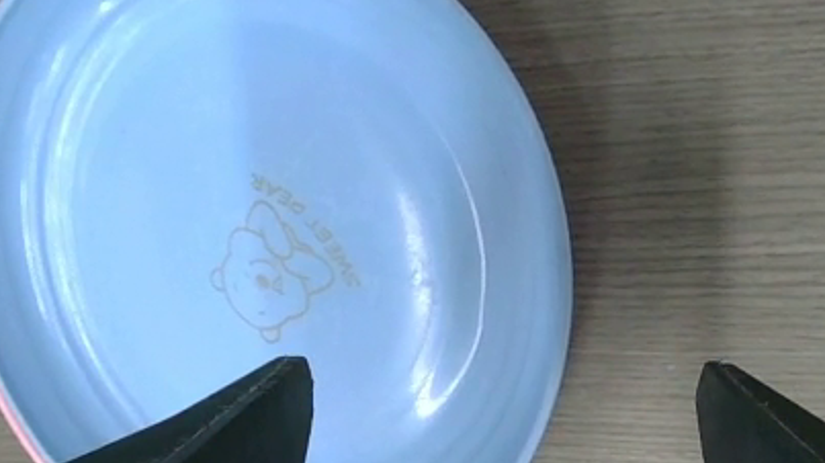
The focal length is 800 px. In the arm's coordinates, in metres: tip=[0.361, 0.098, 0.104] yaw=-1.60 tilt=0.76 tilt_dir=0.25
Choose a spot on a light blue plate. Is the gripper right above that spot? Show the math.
Light blue plate: at (246, 144)
Going straight down, the gripper lands at: (557, 321)
Gap right in the picture: about -0.097 m
Gap up in the picture: about 0.043 m
Picture right, in the arm's axes = (cos(yaw), sin(yaw)) = (cos(-1.60), sin(-1.60)) = (-0.029, -1.000)
Picture up, in the arm's axes = (-sin(yaw), cos(yaw)) = (1.000, -0.029)
Move = gap right * picture right + gap up * picture up = -0.097 * (-0.029, -1.000) + 0.043 * (1.000, -0.029) = (0.046, 0.096) m
Target = tip + move = (0.361, 0.098) + (0.046, 0.096) = (0.407, 0.194) m
Distance to move = sqrt(0.046^2 + 0.096^2) = 0.106 m
Lined up (within 0.02 m)? 0.106 >= 0.02, so no
